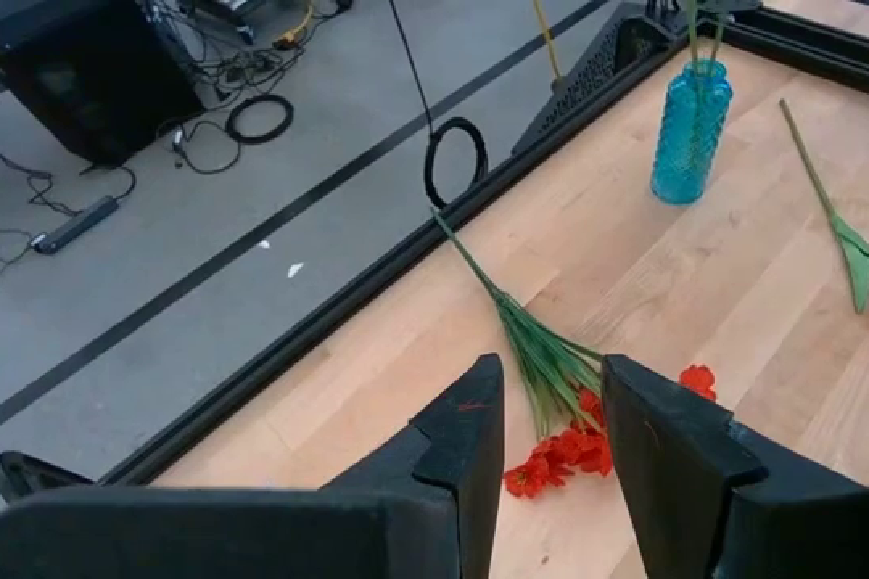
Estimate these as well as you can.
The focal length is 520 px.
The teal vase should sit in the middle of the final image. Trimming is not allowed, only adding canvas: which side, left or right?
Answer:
right
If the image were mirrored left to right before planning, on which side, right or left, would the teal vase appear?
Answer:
left
